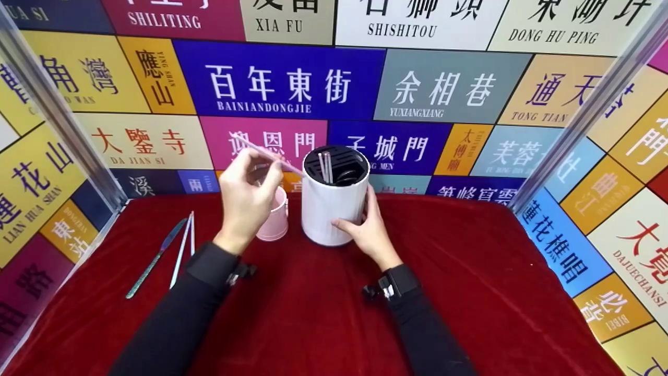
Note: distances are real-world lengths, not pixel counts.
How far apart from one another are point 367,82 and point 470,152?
1.173 ft

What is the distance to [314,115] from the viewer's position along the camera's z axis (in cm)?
65.3

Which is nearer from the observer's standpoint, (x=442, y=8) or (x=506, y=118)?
(x=442, y=8)

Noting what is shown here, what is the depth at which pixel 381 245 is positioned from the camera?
1.880 ft

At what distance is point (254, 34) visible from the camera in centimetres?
51.2

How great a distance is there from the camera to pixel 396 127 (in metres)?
0.687

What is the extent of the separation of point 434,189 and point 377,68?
0.421 metres

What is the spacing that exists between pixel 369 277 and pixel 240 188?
15.17 inches

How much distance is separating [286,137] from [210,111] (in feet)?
0.607

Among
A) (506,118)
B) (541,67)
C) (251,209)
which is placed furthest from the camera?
(506,118)

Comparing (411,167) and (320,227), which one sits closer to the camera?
(320,227)

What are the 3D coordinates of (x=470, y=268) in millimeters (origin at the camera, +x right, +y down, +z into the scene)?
(348, 185, 670)

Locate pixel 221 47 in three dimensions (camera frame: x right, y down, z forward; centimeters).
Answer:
(-20.5, -28.1, 53.4)

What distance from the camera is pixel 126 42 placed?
0.530 metres

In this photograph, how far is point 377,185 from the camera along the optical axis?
0.820 meters

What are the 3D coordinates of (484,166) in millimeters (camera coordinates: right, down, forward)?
(440, -73, 773)

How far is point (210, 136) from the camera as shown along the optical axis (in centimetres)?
68.9

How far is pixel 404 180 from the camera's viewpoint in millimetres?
811

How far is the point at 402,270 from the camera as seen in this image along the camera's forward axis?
540 mm

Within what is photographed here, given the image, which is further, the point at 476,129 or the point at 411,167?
the point at 411,167

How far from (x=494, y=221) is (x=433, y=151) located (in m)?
0.272

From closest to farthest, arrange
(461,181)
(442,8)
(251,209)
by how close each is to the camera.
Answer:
(251,209) < (442,8) < (461,181)

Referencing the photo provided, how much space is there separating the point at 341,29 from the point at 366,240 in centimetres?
41.3
